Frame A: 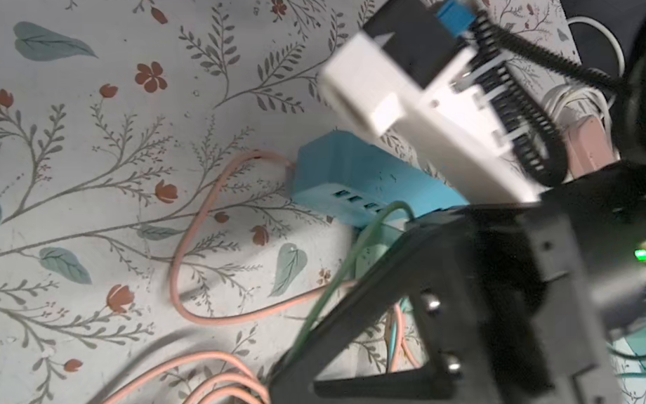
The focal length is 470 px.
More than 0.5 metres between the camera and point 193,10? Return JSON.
{"result": false}
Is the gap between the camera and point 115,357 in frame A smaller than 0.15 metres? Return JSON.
{"result": false}
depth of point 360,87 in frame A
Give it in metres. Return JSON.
{"result_m": 0.155}
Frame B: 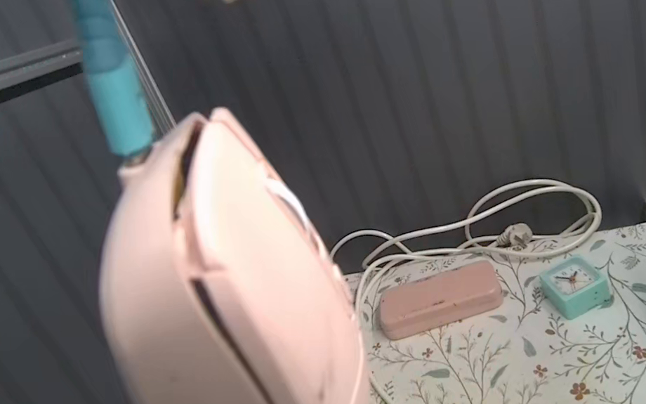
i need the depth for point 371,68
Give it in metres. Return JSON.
{"result_m": 0.687}
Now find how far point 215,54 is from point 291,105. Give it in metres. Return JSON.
{"result_m": 0.138}
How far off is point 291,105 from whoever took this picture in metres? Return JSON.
{"result_m": 0.761}
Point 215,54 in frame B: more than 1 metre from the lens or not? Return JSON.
{"result": false}
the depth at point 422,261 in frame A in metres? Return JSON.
{"result_m": 0.149}
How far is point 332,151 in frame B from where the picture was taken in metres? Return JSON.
{"result_m": 0.777}
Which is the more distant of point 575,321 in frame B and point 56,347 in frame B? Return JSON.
{"result": "point 56,347 in frame B"}
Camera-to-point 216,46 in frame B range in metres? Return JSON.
{"result_m": 0.755}
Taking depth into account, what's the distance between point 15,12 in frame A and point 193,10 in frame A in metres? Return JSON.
{"result_m": 0.087}
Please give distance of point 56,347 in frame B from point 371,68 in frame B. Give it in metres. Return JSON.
{"result_m": 0.534}
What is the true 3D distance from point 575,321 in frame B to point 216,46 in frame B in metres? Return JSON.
{"result_m": 0.625}
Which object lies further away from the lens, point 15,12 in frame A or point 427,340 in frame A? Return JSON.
{"result": "point 15,12 in frame A"}
